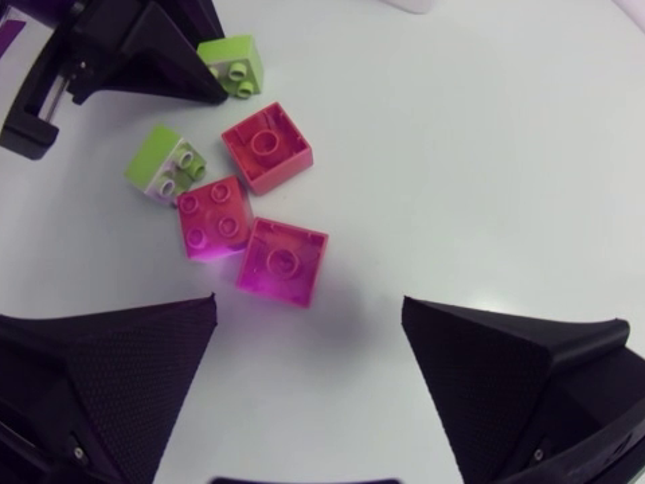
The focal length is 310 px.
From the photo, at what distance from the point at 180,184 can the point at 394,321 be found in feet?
0.41

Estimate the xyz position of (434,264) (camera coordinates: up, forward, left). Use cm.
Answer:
(-1.1, 14.4, -5.5)

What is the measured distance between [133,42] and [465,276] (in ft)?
0.60

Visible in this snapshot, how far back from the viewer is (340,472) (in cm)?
12.9

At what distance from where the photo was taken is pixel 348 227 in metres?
0.15

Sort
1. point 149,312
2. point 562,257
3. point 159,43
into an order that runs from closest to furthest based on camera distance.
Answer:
point 149,312 → point 159,43 → point 562,257

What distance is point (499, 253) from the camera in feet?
0.47

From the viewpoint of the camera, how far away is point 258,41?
168 millimetres

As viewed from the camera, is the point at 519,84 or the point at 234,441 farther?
the point at 519,84

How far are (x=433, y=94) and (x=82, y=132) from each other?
244 millimetres

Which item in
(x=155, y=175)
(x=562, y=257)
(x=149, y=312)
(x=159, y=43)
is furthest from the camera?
(x=562, y=257)

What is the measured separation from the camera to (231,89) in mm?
153

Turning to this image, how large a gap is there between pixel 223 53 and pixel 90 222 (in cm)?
13.1

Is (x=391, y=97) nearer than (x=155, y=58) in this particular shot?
No

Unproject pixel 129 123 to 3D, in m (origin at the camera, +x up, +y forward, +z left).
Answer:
(0.077, 0.162, 0.127)

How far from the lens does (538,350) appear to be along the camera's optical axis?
0.04 metres

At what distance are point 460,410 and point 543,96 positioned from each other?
0.21 meters

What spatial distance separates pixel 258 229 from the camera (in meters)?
0.13

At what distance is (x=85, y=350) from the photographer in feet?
0.13

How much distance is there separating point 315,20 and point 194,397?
0.801 feet

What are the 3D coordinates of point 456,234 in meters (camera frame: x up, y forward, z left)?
(0.003, 0.146, -0.068)

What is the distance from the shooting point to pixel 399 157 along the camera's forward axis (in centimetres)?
15.3

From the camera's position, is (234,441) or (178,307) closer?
(178,307)
